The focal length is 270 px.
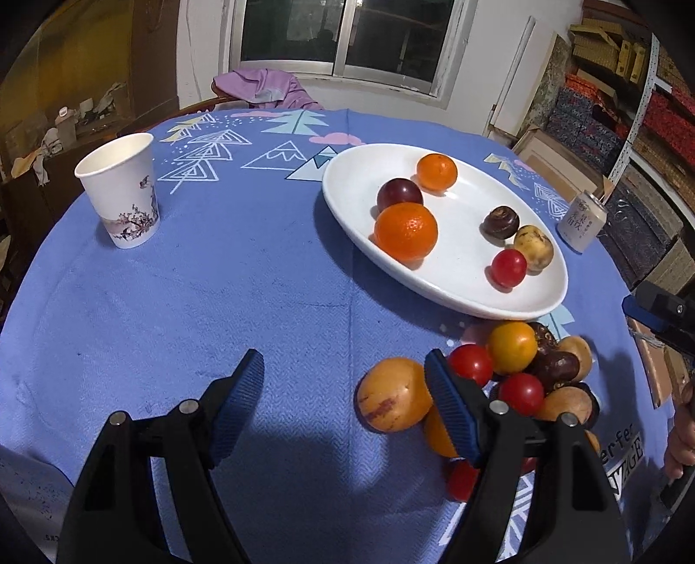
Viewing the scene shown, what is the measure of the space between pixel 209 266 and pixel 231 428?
0.135 m

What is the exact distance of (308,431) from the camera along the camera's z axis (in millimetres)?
121

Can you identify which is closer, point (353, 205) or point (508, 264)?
point (508, 264)

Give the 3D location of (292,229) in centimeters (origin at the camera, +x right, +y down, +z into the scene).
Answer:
(-4.3, -4.6, 21.4)

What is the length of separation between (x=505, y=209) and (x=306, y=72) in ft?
4.360

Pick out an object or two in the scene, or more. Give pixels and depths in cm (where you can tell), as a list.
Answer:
- paper cup (120,191)
- dark plum (398,195): 20.0 cm
- drink can (582,222)
- white plate (456,286)
- yellow-orange fruit (393,394): 11.5 cm
- red tomato (508,268): 18.1 cm

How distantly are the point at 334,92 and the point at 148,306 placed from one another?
4.360ft

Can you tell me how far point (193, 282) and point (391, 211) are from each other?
145 mm

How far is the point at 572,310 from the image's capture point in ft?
0.701

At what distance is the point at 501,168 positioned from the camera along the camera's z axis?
41.6 cm

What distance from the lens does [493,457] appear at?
50 mm

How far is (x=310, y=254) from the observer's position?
200 millimetres

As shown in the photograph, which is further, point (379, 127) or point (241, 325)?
point (379, 127)

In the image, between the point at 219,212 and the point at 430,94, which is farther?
the point at 430,94

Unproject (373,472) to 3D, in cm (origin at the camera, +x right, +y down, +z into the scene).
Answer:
(1.5, 9.5, 11.2)

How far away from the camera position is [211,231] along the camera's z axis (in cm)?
20.2

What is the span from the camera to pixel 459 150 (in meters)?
0.439

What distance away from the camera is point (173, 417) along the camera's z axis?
0.062m
